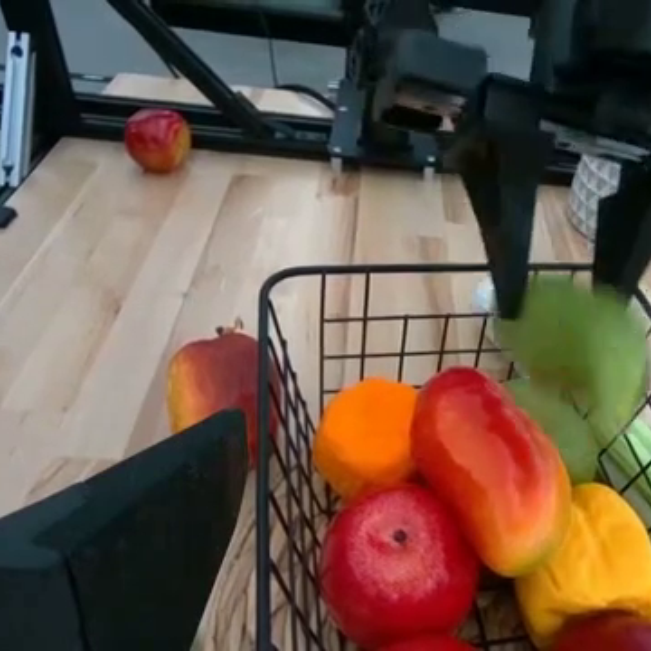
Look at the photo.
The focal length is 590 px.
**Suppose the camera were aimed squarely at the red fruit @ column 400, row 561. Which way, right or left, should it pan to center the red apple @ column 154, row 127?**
left

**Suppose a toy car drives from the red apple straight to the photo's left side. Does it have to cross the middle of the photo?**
no

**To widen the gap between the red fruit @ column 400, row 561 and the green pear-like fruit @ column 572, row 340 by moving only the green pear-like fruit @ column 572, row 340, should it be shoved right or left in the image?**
right

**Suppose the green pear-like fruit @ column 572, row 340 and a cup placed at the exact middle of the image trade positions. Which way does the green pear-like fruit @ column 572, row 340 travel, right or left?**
left

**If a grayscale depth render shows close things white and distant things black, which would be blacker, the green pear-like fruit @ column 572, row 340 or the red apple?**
the red apple

